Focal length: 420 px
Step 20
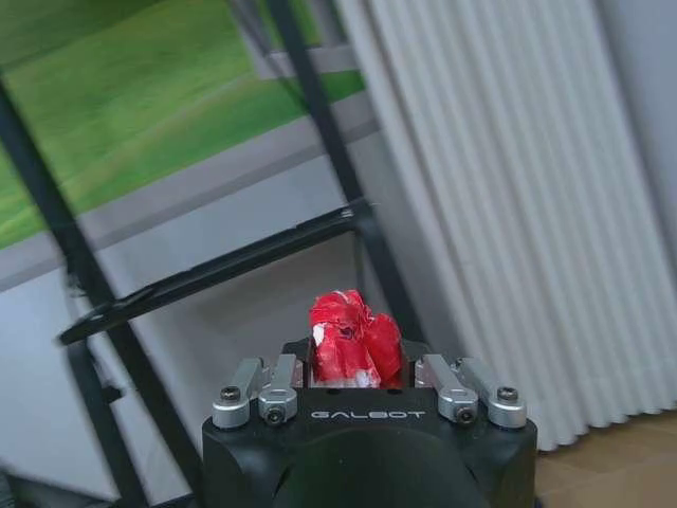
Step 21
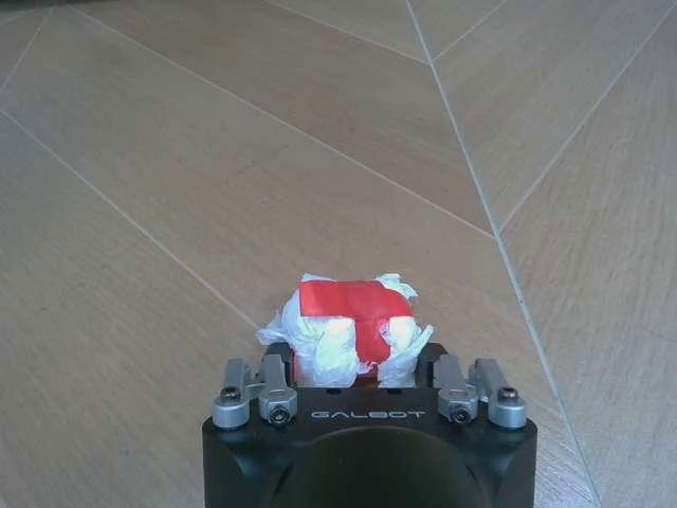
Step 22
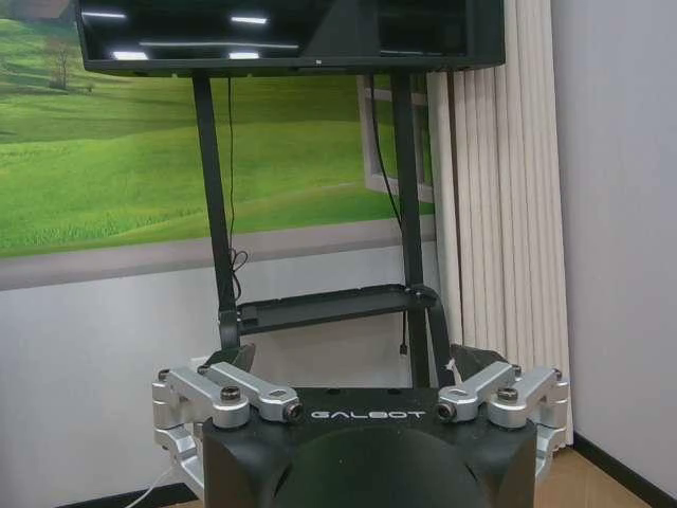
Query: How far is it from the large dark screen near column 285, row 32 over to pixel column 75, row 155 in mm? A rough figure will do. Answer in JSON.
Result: {"estimate_mm": 642}
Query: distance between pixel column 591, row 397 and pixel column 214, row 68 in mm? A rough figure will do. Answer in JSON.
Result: {"estimate_mm": 1372}
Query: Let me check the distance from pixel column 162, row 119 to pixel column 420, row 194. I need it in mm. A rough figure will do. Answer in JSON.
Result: {"estimate_mm": 768}
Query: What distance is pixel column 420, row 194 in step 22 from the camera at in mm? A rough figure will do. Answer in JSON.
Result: {"estimate_mm": 1272}
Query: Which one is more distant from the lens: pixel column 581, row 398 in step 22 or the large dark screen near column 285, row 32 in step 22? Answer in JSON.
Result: {"estimate": "pixel column 581, row 398 in step 22"}
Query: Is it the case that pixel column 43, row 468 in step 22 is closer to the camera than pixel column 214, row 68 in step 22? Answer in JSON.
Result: {"estimate": false}
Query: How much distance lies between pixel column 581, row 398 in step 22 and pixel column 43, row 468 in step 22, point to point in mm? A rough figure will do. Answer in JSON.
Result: {"estimate_mm": 1594}
